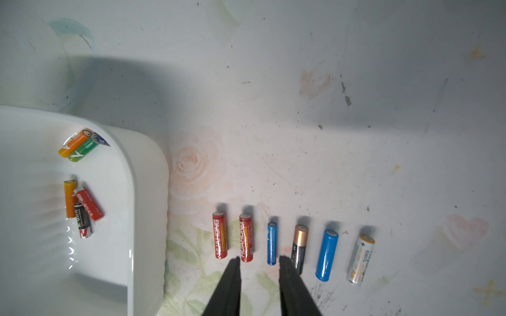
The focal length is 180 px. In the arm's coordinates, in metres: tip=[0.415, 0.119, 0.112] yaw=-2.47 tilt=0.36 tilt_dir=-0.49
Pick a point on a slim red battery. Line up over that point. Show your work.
Slim red battery: pixel (245, 217)
Going straight down, the gripper lands at: (268, 199)
Offset right in the image ≈ -0.023 m
Offset up in the image ≈ -0.016 m
Image right, in the arm's axes = (cos(yaw), sin(yaw)) = (cos(-2.47), sin(-2.47)) = (-0.783, -0.622)
Image up, in the arm's axes = (-sin(yaw), cos(yaw)) = (0.622, -0.783)
Move = offset right × image right + offset up × image up = -0.023 × (-0.783, -0.622) + (-0.016) × (0.622, -0.783) = (0.008, 0.027) m
Target = tip + move = (0.415, 0.119) + (0.008, 0.027) = (0.423, 0.146) m
Length of the move = √(0.008² + 0.027²) = 0.028 m
Lined up already (within 0.02 m)? 0.028 ≥ 0.02, so no
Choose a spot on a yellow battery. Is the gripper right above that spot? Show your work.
Yellow battery: pixel (69, 184)
Going straight down, the gripper lands at: (268, 199)
Offset right in the image ≈ -0.237 m
Offset up in the image ≈ 0.008 m
Image right, in the arm's axes = (cos(yaw), sin(yaw)) = (cos(-2.47), sin(-2.47)) = (-0.783, -0.622)
Image up, in the arm's axes = (-sin(yaw), cos(yaw)) = (0.622, -0.783)
Move = offset right × image right + offset up × image up = -0.237 × (-0.783, -0.622) + 0.008 × (0.622, -0.783) = (0.191, 0.141) m
Target = tip + move = (0.415, 0.119) + (0.191, 0.141) = (0.606, 0.260) m
Length of the move = √(0.191² + 0.141²) = 0.237 m
Lined up (within 0.02 m)? 0.237 ≥ 0.02, so no
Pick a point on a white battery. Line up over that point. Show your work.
White battery: pixel (364, 245)
Going straight down, the gripper lands at: (268, 199)
Offset right in the image ≈ 0.095 m
Offset up in the image ≈ -0.035 m
Image right, in the arm's axes = (cos(yaw), sin(yaw)) = (cos(-2.47), sin(-2.47)) = (-0.783, -0.622)
Image up, in the arm's axes = (-sin(yaw), cos(yaw)) = (0.622, -0.783)
Move = offset right × image right + offset up × image up = 0.095 × (-0.783, -0.622) + (-0.035) × (0.622, -0.783) = (-0.096, -0.032) m
Target = tip + move = (0.415, 0.119) + (-0.096, -0.032) = (0.319, 0.087) m
Length of the move = √((-0.096)² + (-0.032)²) = 0.101 m
Lined up already (within 0.02 m)? 0.101 ≥ 0.02, so no
